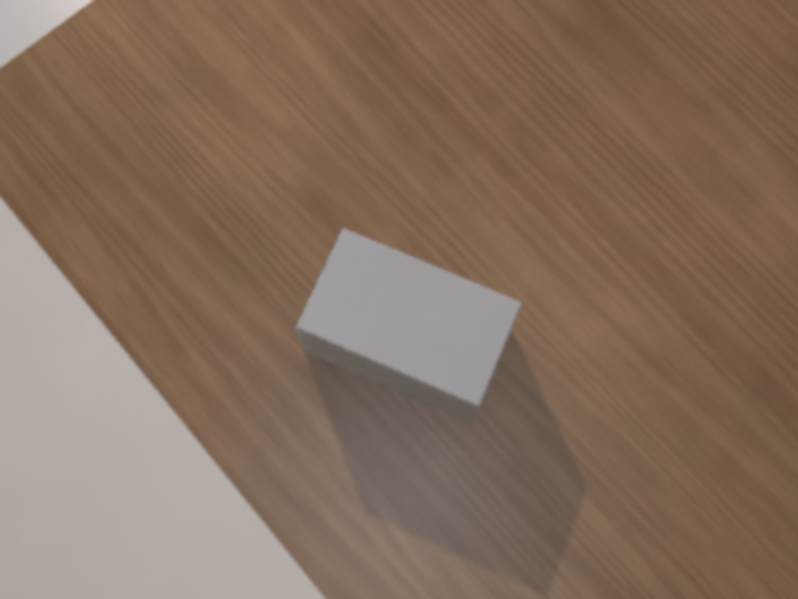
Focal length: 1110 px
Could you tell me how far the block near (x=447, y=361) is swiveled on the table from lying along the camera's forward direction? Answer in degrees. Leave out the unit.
68
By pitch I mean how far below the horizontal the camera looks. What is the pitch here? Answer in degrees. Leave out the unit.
75
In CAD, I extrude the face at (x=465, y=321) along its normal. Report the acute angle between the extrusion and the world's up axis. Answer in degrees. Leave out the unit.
0
